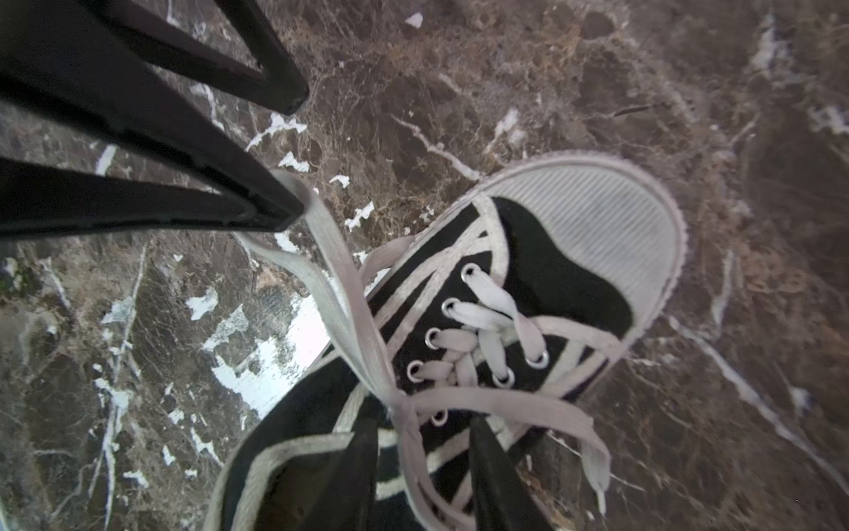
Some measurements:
Estimate the distance between the fingertips and the knot at <399, 407>. -> 1.1 cm.
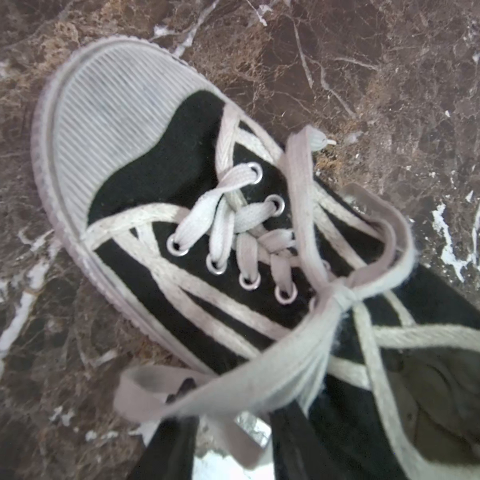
Estimate the distance between the fingertips and the knot at <343, 297>. -> 5.1 cm.
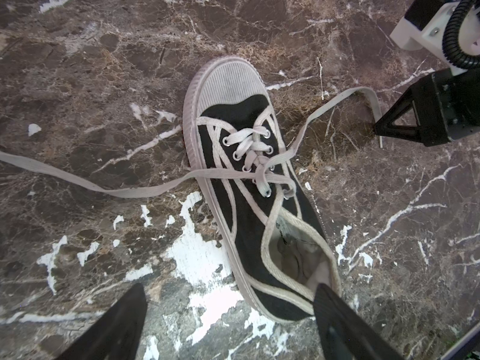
Estimate the distance between the fingertips and the shoe at <229, 174>. -> 9.3 cm.
